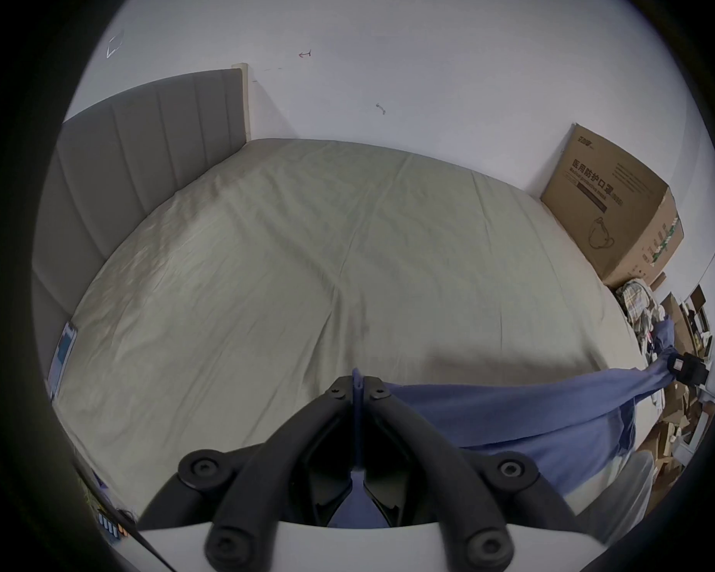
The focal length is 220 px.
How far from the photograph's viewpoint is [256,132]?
0.691 metres

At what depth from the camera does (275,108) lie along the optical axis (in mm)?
619

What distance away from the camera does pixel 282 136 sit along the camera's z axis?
2.332 ft

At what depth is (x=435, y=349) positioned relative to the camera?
279 mm

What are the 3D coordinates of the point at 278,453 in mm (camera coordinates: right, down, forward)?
(-23, 48, 49)

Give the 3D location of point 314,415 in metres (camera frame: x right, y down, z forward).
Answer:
(-0.016, 0.048, 0.072)

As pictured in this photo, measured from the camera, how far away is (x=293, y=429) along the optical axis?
62 millimetres

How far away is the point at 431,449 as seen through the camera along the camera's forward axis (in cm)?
5.2

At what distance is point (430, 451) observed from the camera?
51 mm

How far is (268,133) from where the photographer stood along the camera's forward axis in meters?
0.696

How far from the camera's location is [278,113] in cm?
63.6

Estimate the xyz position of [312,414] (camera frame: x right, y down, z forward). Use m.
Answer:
(-0.017, 0.048, 0.073)
